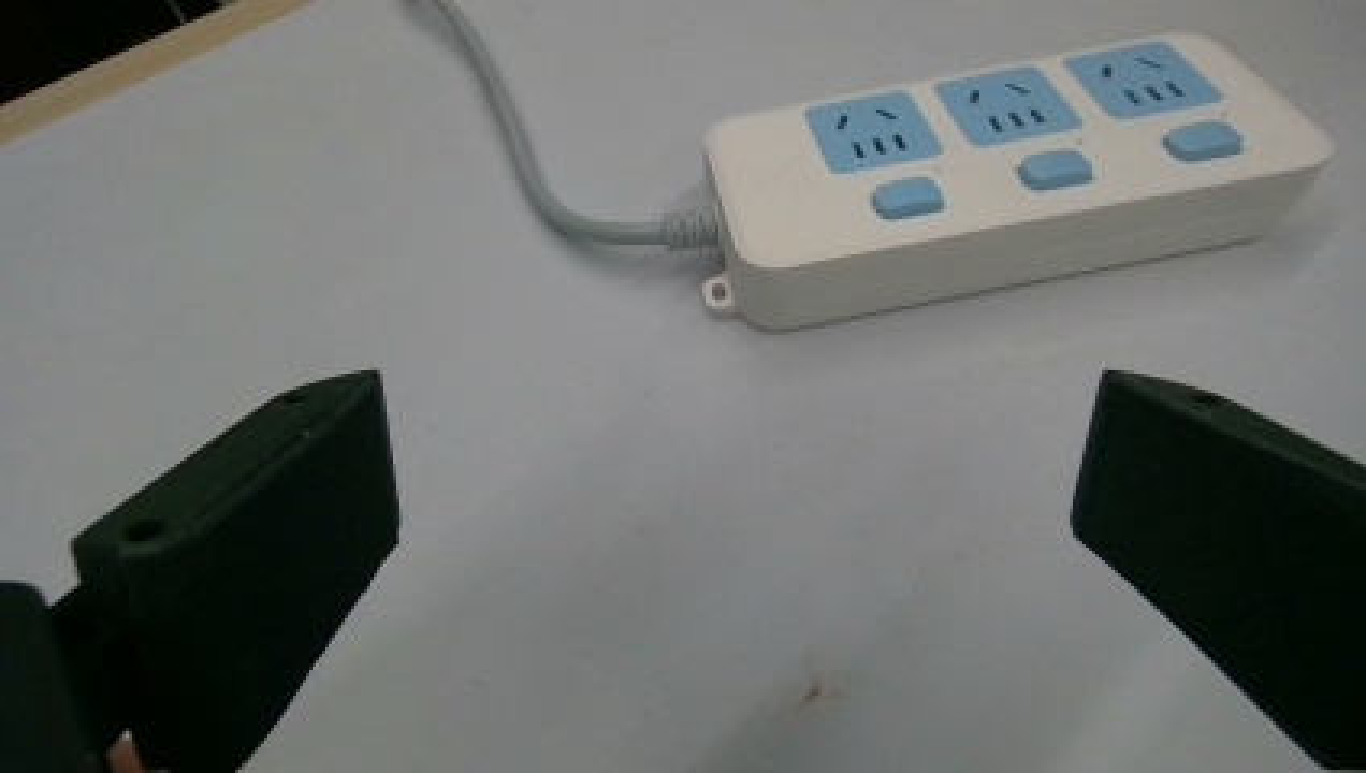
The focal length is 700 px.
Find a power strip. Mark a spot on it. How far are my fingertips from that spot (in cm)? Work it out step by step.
Where the fingertips would meet: at (745, 399), depth ≈ 11.2 cm
Power strip: at (1106, 156), depth ≈ 19.5 cm
Ahead = object depth − fingertip depth = 19.5 − 11.2 = 8.3 cm
Right of the fingertips ≈ 10.9 cm
Down from the fingertips ≈ -6.7 cm
Straight-line distance = √(ahead² + right² + down²) = √(8.3² + 10.9² + (-6.7)²) = 15.3 cm
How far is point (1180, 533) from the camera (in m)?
0.078
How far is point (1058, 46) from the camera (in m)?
0.273
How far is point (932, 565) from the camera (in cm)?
16.6
